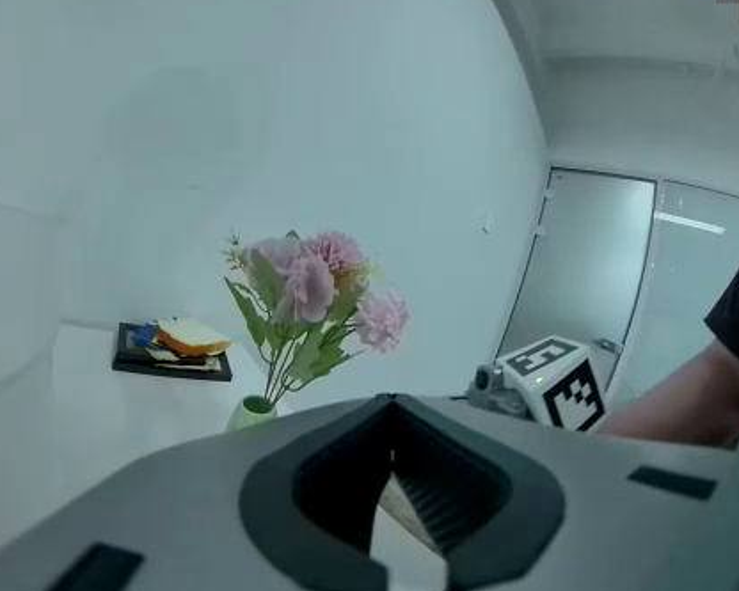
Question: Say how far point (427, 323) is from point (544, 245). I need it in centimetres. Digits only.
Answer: 149.5

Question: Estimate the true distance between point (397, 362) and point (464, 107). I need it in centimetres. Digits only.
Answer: 114.2

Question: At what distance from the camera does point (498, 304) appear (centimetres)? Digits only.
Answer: 184.1

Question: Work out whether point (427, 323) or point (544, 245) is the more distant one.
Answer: point (544, 245)

